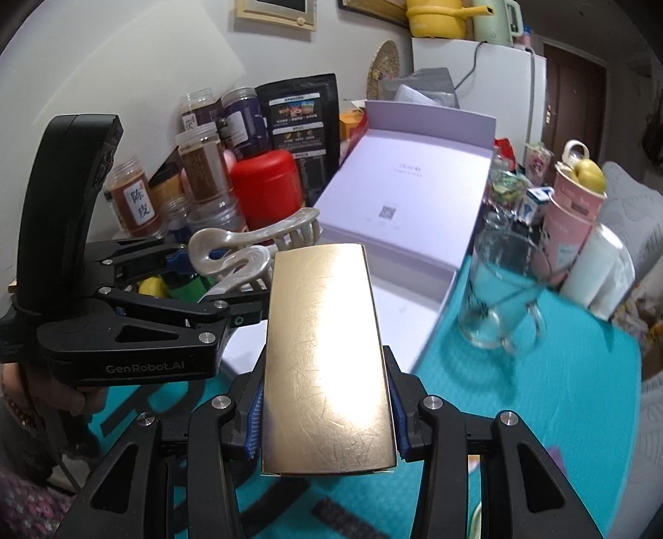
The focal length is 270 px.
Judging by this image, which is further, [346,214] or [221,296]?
[346,214]

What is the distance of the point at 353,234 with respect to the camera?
1.110ft

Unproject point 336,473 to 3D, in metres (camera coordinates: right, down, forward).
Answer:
(0.002, 0.065, 0.067)

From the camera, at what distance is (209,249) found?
160mm

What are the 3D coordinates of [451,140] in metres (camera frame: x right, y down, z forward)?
(0.190, -0.205, 0.353)

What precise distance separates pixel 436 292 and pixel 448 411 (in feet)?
0.825

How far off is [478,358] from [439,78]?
54.8 cm

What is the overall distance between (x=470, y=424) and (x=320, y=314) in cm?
7.1

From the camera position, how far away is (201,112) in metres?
0.316

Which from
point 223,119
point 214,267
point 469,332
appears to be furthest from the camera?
point 223,119

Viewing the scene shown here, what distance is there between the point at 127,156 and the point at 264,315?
1.184 ft

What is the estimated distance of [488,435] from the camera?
6.1cm

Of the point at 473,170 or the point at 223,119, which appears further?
the point at 223,119

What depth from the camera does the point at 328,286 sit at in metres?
0.113

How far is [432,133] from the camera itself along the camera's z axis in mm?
366

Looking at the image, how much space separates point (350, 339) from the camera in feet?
0.322

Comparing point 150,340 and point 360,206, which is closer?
point 150,340

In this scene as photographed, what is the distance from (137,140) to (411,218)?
415 mm

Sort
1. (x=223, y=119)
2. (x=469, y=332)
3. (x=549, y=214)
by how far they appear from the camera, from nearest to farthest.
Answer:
(x=469, y=332), (x=549, y=214), (x=223, y=119)

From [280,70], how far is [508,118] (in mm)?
753

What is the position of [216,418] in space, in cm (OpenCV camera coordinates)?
(-3.5, 4.5, 6.6)

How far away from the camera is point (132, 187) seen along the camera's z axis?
0.270 m

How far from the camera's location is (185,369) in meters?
0.087
